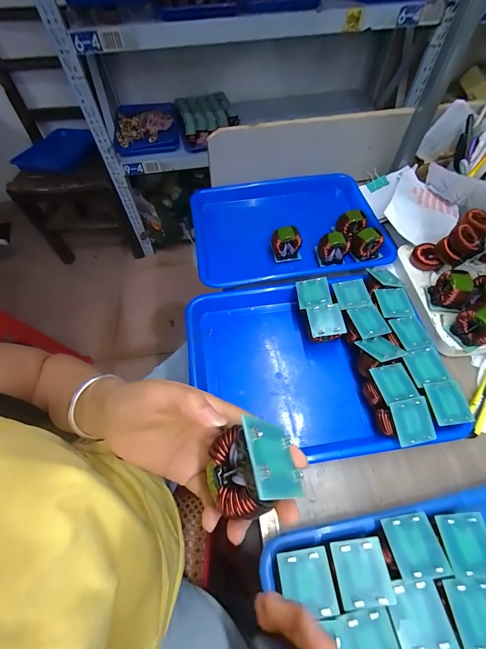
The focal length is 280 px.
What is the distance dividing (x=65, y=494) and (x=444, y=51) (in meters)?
0.739

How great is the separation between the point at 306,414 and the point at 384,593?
0.173 metres

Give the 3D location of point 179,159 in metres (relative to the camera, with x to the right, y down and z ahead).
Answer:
(-0.257, -0.668, 1.152)

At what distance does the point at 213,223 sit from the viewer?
630 millimetres

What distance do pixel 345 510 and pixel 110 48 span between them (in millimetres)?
1299

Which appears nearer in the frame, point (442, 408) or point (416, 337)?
point (442, 408)

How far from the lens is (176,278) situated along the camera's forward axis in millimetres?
1503

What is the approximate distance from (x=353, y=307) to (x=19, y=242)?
199.7 centimetres

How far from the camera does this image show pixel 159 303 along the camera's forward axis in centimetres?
158.0

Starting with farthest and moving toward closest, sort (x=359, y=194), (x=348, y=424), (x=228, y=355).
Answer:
(x=359, y=194) > (x=228, y=355) > (x=348, y=424)

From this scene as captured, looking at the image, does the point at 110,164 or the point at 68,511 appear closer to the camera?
the point at 68,511

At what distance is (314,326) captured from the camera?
0.393 metres

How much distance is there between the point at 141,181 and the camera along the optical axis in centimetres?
143.3

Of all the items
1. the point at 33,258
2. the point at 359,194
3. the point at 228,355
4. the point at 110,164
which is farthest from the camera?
the point at 33,258

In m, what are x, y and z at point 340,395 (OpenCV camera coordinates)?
(0.131, 0.095, 0.381)

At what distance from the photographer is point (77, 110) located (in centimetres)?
126.7

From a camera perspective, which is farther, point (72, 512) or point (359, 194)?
point (359, 194)

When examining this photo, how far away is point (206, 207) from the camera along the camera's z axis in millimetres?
596

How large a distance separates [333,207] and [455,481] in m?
0.525

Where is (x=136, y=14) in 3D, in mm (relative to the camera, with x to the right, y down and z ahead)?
(-307, -892, 821)

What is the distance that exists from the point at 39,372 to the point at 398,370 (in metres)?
0.406

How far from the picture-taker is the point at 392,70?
122.9 centimetres

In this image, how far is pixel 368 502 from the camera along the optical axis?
12.66 inches
